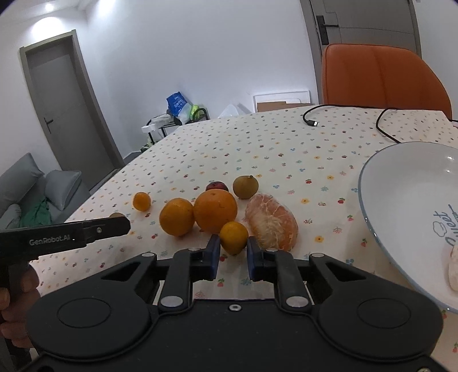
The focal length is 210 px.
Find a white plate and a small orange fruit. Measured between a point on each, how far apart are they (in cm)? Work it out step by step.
White plate: at (408, 185), depth ≈ 16.7 cm
Small orange fruit: at (142, 200), depth ≈ 25.8 cm
Offset in the image plane ≈ 29.7 cm
Depth offset = 25.8 − 16.7 = 9.1 cm
Distance = √(offset in the image plane² + depth offset²) = √(29.7² + 9.1²) = 31.1 cm
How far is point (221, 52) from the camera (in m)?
1.500
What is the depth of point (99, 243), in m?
0.232
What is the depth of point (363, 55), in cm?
44.5
